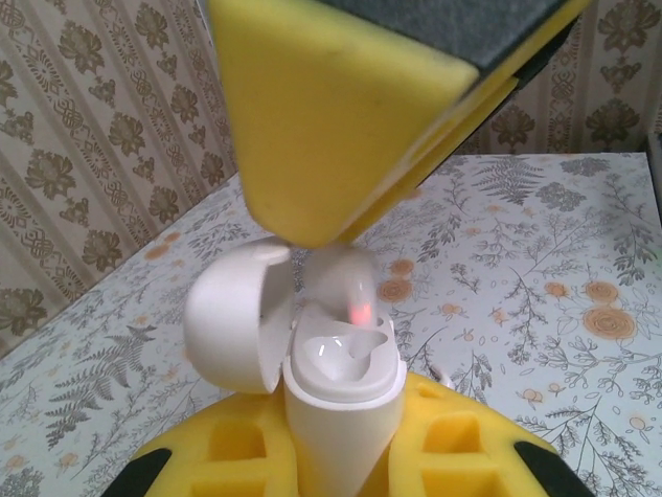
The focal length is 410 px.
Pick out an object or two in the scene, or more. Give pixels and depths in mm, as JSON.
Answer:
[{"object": "white charging case", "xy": [341, 418], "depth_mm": 62}, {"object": "white earbud", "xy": [346, 292], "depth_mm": 79}]

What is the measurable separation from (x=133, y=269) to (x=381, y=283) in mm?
396

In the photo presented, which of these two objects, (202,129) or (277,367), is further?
(202,129)

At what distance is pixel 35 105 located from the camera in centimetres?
56.2

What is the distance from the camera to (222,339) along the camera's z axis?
6.0 centimetres

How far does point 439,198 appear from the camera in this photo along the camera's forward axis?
593 mm

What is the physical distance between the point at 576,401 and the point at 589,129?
49.9 centimetres

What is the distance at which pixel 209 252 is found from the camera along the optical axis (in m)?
0.617

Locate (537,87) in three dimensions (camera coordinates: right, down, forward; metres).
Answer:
(0.323, -0.253, 0.632)

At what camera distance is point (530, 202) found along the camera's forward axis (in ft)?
1.738

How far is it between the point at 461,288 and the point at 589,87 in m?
0.411

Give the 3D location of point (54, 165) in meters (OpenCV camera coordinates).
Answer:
(-0.401, -0.120, 0.589)

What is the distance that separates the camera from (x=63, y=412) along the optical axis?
1.371ft

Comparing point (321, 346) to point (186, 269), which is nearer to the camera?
point (321, 346)

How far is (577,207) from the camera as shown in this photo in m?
0.498

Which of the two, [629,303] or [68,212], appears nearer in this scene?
[629,303]

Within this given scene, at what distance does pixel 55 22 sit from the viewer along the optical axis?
0.575 m

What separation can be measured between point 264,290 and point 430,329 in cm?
35.8
